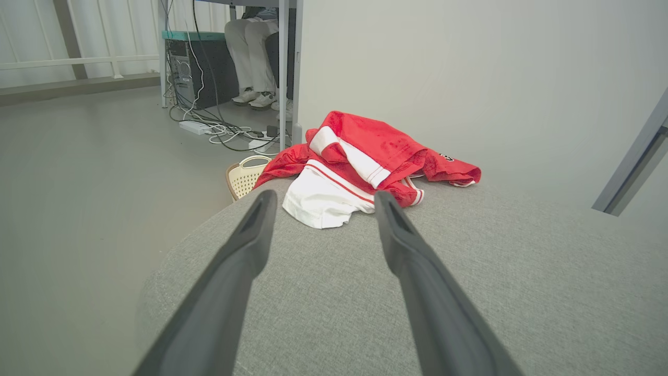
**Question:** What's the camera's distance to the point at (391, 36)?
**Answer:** approx. 0.74 m

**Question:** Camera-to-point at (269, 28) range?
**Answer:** approx. 1.69 m

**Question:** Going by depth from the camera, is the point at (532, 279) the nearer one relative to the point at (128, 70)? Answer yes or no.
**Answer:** yes

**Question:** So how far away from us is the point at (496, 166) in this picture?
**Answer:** approx. 0.74 m

